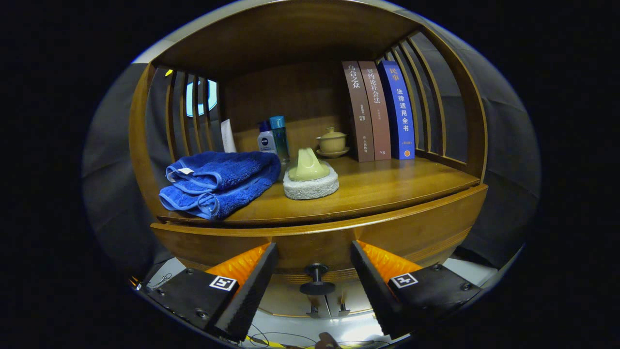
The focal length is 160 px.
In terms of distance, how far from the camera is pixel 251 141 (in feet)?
1.530

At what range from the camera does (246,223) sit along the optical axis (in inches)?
6.15

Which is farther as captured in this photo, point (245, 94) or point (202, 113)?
point (245, 94)

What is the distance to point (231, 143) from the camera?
387 millimetres

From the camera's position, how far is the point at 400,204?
149mm

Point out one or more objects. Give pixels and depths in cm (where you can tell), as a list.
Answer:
- folded blue towel [221, 182]: 17.2 cm
- taller teal bottle [279, 137]: 38.5 cm
- saucer [333, 154]: 38.6 cm
- white tube [227, 136]: 37.5 cm
- drawer knob [316, 281]

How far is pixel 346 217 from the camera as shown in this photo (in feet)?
0.495

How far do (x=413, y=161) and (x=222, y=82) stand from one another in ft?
2.069

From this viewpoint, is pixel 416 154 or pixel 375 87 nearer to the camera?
pixel 375 87

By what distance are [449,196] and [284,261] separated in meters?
0.207

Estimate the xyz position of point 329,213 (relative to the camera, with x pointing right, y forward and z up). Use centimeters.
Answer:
(1.5, 15.3, -3.7)

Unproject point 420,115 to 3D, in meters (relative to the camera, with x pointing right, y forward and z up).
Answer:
(0.245, 0.272, 0.172)

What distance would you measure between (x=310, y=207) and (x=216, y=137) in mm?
400

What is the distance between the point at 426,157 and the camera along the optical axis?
11.14 inches

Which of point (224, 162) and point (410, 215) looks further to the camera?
point (224, 162)

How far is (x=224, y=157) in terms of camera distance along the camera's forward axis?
0.835ft

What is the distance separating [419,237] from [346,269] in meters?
0.090

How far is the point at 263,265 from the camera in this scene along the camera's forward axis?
0.094m
